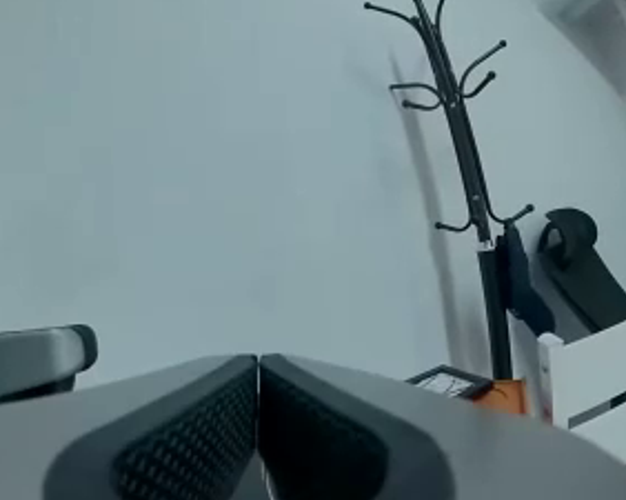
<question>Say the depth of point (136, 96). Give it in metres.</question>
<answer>0.767 m.</answer>
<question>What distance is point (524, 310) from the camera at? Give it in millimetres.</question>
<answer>766 mm.</answer>
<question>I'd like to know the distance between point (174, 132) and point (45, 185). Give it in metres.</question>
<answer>0.377 m.</answer>
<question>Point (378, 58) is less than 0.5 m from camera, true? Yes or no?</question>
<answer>No.</answer>
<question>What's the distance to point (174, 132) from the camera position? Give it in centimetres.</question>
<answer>79.4 cm.</answer>
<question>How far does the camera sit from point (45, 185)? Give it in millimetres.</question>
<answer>688 mm.</answer>
